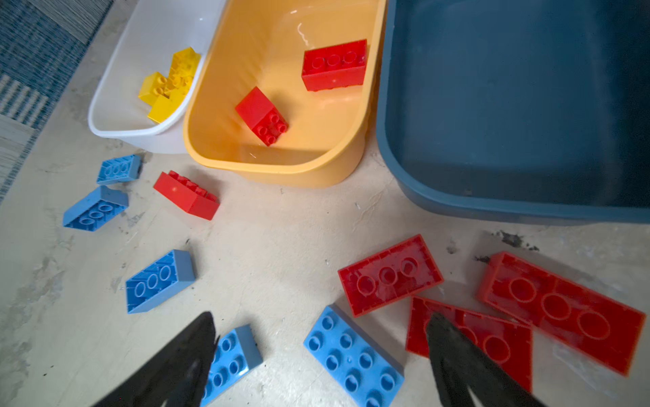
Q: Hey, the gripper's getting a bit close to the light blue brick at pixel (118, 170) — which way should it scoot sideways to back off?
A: right
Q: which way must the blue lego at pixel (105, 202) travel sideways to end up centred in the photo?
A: right
